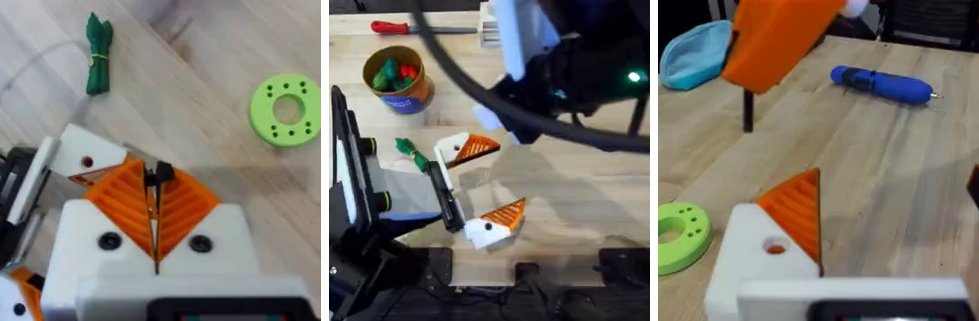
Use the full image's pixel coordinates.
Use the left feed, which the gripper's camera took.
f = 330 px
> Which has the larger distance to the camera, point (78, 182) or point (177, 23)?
Point (177, 23)
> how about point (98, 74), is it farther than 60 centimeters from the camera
Nope
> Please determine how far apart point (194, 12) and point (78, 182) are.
Approximately 29.1 centimeters
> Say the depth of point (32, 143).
Approximately 44.3 centimeters
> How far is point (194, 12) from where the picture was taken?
Approximately 42.8 centimeters
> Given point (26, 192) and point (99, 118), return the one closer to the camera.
Point (26, 192)
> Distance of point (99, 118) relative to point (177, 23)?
Approximately 16.3 centimeters
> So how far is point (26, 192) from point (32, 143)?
Approximately 22.6 centimeters
